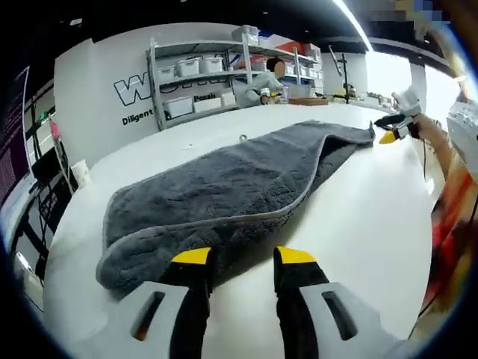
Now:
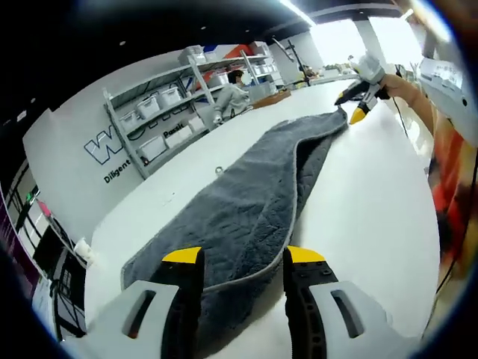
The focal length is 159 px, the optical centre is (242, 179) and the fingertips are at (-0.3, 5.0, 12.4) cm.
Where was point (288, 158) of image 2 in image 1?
[314, 145]
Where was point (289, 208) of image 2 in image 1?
[306, 180]
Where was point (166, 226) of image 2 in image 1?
[175, 168]
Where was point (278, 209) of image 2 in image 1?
[295, 176]
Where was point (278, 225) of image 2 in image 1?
[292, 189]
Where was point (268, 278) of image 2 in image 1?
[270, 225]
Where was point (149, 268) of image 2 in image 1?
[144, 198]
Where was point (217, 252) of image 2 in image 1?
[224, 199]
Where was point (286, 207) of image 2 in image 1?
[303, 178]
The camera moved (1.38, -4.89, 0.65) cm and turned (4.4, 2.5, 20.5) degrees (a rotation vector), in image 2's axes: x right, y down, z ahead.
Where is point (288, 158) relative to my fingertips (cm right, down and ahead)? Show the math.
Same point in image 1: (314, 145)
Lens distortion: too large to triangulate
Depth ≈ 31.0 cm
Right of the camera ≈ 9.4 cm
Down from the camera ≈ -4.1 cm
From the fingertips = (right, down, depth) − fingertips = (9.4, -4.1, 31.0) − (-0.3, 5.0, 12.4) = (9.7, -9.1, 18.6) cm
Between the fingers? no
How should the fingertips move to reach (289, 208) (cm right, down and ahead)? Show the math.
Same point in image 1: (306, 180)
Lens distortion: too large to triangulate
Depth ≈ 19.3 cm
Right of the camera ≈ 6.0 cm
Down from the camera ≈ 3.7 cm
From the fingertips = (right, down, depth) − fingertips = (6.0, 3.7, 19.3) − (-0.3, 5.0, 12.4) = (6.3, -1.3, 6.9) cm
Between the fingers? no
